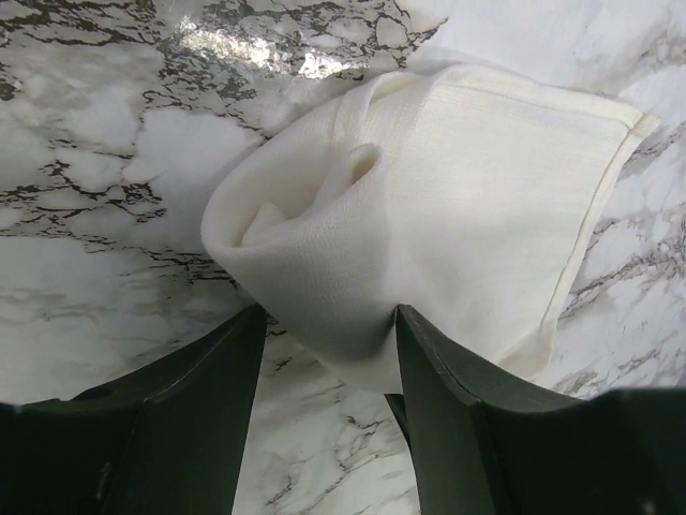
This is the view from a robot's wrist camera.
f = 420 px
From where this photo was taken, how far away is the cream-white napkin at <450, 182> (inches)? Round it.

7

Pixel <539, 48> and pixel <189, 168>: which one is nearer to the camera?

pixel <189, 168>

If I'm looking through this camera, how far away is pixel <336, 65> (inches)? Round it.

5

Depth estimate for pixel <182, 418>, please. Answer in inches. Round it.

3

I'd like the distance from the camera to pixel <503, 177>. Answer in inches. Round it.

7

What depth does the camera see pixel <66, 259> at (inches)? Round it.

4

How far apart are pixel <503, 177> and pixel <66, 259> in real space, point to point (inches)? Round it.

7

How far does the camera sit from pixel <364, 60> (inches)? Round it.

5

